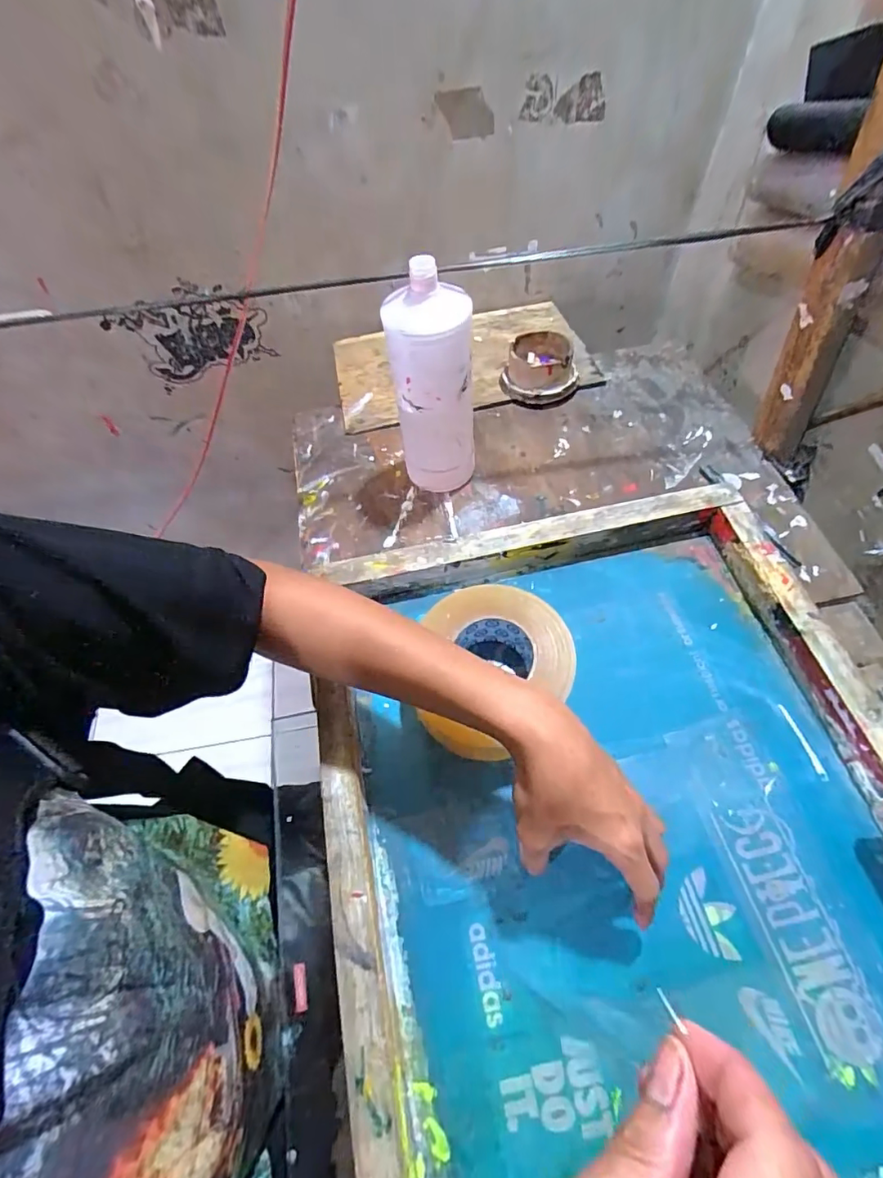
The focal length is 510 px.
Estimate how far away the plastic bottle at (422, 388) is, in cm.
52.4
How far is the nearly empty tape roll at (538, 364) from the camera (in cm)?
67.1
